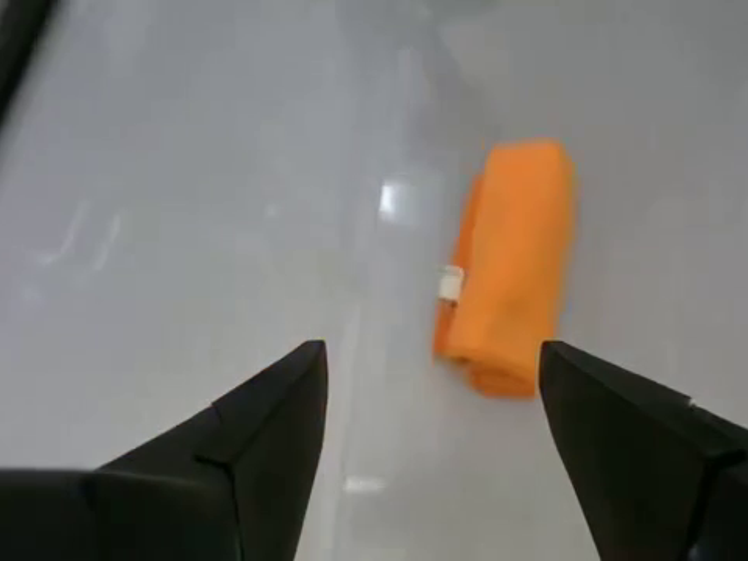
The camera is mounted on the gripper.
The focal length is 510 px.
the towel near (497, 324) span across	65 mm.
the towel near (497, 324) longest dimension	156 mm.
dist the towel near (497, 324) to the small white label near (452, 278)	41 mm.
